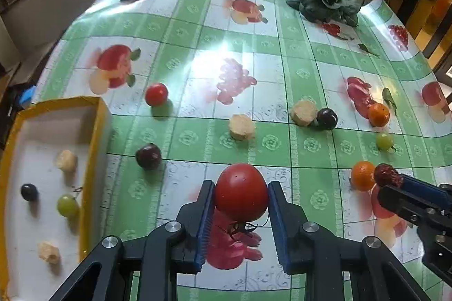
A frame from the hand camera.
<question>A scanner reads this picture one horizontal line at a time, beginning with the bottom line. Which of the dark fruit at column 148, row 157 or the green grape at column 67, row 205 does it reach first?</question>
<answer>the green grape</answer>
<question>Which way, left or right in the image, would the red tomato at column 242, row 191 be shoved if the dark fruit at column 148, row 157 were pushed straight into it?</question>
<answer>right</answer>
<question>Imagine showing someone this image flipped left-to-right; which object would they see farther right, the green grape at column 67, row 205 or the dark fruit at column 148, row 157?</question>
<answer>the green grape</answer>
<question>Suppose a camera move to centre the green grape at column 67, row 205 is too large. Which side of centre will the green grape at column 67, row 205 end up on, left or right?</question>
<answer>right</answer>
